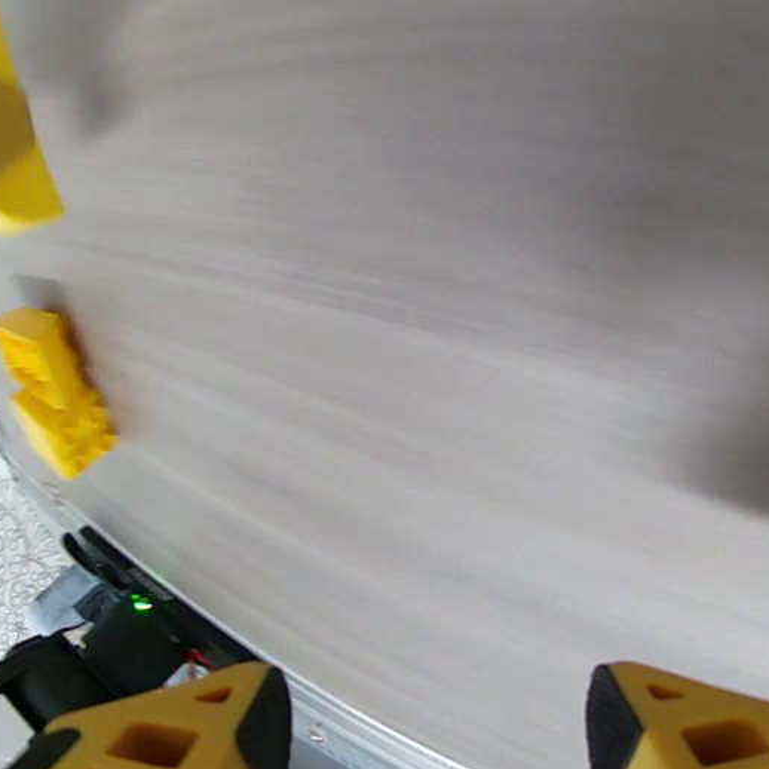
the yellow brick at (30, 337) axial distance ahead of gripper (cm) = 13.1
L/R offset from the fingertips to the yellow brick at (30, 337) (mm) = left by 165
